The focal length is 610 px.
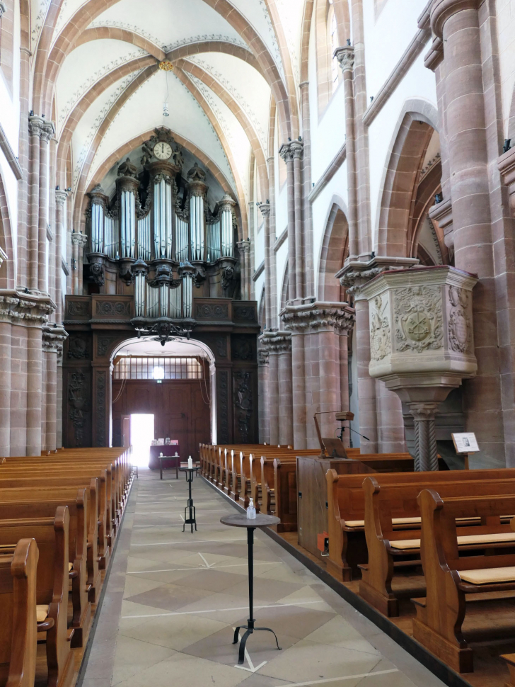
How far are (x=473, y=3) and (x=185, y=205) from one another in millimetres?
18920

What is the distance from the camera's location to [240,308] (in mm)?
22782

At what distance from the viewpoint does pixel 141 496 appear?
548 inches

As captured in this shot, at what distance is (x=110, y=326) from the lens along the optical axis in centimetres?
2123

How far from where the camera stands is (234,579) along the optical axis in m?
5.98

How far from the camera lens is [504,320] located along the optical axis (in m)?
6.35

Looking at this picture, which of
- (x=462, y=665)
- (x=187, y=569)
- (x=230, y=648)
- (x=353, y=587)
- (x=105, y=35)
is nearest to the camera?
(x=462, y=665)

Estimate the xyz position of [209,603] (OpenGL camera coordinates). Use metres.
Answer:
(-0.41, -2.22, -5.19)

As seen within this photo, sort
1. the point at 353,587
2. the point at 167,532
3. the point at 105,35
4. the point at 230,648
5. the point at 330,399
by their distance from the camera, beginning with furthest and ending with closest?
1. the point at 105,35
2. the point at 330,399
3. the point at 167,532
4. the point at 353,587
5. the point at 230,648

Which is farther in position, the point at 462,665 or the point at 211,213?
the point at 211,213

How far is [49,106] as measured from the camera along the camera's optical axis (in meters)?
15.2

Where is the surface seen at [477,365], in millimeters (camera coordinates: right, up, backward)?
(2346, -238, -6500)

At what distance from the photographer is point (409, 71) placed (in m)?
9.61

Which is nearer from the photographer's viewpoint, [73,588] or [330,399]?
[73,588]

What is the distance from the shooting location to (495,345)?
647cm

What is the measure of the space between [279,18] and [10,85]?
276 inches

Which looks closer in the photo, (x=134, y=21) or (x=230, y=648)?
(x=230, y=648)

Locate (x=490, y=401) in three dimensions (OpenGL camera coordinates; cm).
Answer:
(246, -61, -643)

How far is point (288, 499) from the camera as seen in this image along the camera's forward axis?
827 cm

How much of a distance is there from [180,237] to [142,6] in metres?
8.27

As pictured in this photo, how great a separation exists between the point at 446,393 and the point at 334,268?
8682 mm

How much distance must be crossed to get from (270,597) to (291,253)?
37.9 feet

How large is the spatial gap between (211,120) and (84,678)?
867 inches
